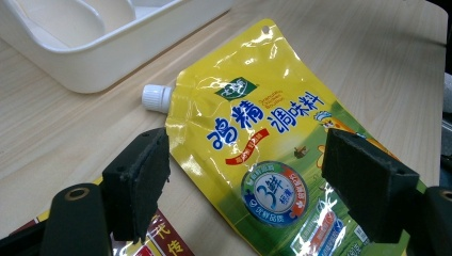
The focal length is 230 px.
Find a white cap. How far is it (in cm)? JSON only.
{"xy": [156, 97], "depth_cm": 17.4}
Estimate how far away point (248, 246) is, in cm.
14.5
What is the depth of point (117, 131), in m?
0.17
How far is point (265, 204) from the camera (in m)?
0.14
